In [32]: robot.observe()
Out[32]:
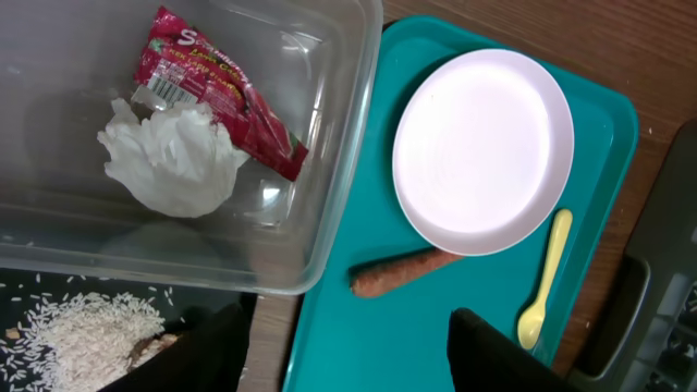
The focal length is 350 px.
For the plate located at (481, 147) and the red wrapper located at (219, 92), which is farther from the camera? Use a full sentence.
Of the plate located at (481, 147) and the red wrapper located at (219, 92), the one with the larger depth is the plate.

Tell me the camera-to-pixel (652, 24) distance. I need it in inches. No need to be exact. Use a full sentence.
In this image, the depth of pixel (652, 24) is roughly 14 inches.

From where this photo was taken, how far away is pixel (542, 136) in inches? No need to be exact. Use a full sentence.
The camera is separated from pixel (542, 136) by 14 inches.

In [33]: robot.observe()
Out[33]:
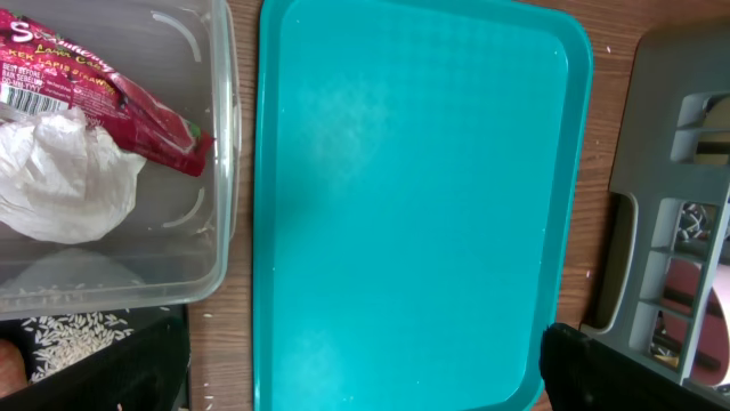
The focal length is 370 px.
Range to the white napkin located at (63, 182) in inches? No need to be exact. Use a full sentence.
In camera coordinates, the white napkin located at (63, 182) has a depth of 8 inches.

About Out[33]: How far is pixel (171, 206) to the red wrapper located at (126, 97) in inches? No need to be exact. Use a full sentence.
Between pixel (171, 206) and the red wrapper located at (126, 97), the distance is 3 inches.

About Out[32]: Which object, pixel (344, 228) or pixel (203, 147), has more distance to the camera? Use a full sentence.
Looking at pixel (344, 228) and pixel (203, 147), the one further back is pixel (344, 228).

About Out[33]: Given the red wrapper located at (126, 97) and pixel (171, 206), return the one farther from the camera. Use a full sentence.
When the red wrapper located at (126, 97) and pixel (171, 206) are compared by camera distance, the farther is pixel (171, 206).

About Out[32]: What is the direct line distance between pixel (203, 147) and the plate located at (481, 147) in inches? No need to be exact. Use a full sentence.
The real-world distance between pixel (203, 147) and the plate located at (481, 147) is approximately 10 inches.

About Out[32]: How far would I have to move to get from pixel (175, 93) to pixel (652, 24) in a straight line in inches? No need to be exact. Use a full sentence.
The real-world distance between pixel (175, 93) and pixel (652, 24) is approximately 18 inches.

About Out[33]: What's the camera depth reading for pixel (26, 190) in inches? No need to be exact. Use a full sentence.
The estimated depth of pixel (26, 190) from the camera is 8 inches.

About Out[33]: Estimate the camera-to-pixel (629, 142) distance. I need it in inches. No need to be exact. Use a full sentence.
Along the camera's viewing axis, pixel (629, 142) is 15 inches out.

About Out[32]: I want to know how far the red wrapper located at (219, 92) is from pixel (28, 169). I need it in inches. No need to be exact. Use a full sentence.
Between the red wrapper located at (219, 92) and pixel (28, 169), the distance is 6 inches.

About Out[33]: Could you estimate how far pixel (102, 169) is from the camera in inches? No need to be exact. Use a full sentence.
Seen from the camera, pixel (102, 169) lies at a depth of 9 inches.

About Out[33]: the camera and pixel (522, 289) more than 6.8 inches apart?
Yes

